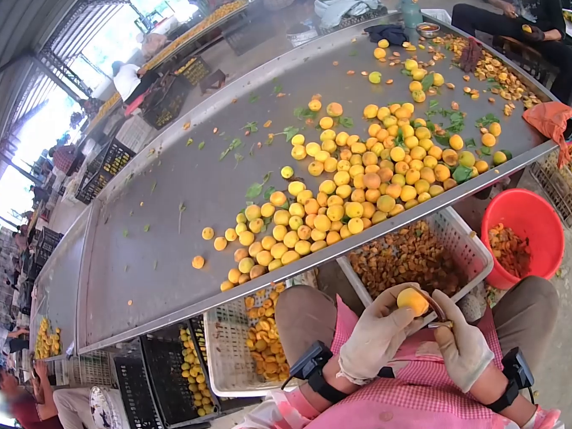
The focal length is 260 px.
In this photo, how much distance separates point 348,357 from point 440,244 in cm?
71.1

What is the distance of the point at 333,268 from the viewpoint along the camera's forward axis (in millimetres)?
991

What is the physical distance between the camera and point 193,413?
0.85 meters

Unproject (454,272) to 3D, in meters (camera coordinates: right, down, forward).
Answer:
(0.572, 0.190, 0.729)

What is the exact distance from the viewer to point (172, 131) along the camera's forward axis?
1312 millimetres

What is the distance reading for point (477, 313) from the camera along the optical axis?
636 millimetres

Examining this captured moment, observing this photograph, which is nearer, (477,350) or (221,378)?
(477,350)

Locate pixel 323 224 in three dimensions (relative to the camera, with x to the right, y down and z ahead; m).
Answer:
(0.084, 0.021, 0.576)

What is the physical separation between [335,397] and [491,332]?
375mm

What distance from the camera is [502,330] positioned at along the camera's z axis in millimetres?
342

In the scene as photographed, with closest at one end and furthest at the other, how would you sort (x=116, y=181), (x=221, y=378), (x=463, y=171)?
1. (x=463, y=171)
2. (x=221, y=378)
3. (x=116, y=181)

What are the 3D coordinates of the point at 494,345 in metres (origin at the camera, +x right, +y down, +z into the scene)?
(0.405, 0.249, 0.333)

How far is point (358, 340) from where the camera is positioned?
0.982 feet

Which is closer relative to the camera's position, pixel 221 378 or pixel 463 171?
pixel 463 171

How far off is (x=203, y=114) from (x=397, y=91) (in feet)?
3.06

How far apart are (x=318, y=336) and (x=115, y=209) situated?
134.8cm

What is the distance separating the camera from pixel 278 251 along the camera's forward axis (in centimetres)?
62.3

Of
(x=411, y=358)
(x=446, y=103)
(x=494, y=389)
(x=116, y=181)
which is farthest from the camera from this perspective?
(x=116, y=181)

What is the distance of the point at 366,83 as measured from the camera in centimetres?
83.9

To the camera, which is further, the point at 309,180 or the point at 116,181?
the point at 116,181

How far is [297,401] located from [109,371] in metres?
1.97

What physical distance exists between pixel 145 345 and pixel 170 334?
0.588 feet

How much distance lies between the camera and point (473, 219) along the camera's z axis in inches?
33.40
